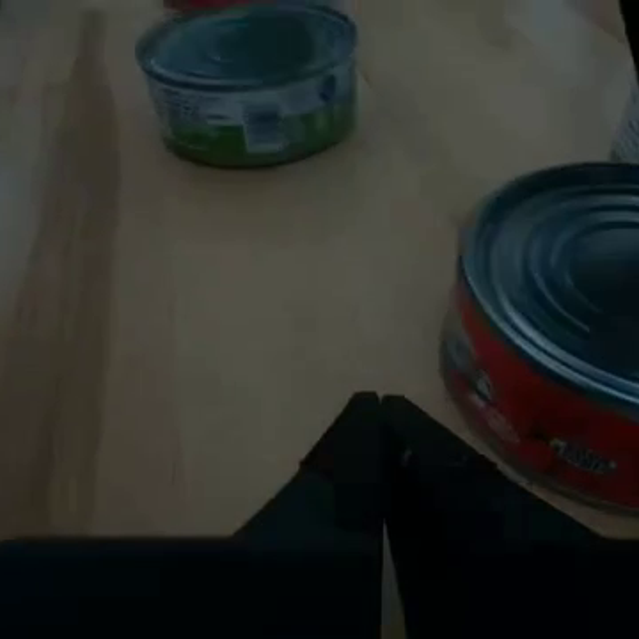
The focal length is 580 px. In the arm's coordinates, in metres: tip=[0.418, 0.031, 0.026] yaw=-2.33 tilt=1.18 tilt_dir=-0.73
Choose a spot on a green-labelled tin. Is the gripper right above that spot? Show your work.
Green-labelled tin: at (249, 64)
Going straight down, the gripper lands at: (391, 488)
Error right in the picture ≈ -0.041 m
Error up in the picture ≈ 0.145 m
Picture right, in the arm's axes = (cos(yaw), sin(yaw)) = (cos(-2.33), sin(-2.33)) = (-0.688, -0.725)
Picture up, in the arm's axes = (-sin(yaw), cos(yaw)) = (0.725, -0.688)
Move = error right · picture right + error up · picture up = -0.041 · (-0.688, -0.725) + 0.145 · (0.725, -0.688) = (0.133, -0.070) m
Goal = tip + move = (0.418, 0.031) + (0.133, -0.070) = (0.551, -0.039) m
Distance to move = √(0.133² + (-0.070)²) = 0.150 m
Lined up (within 0.02 m)? 0.150 ≥ 0.02, so no
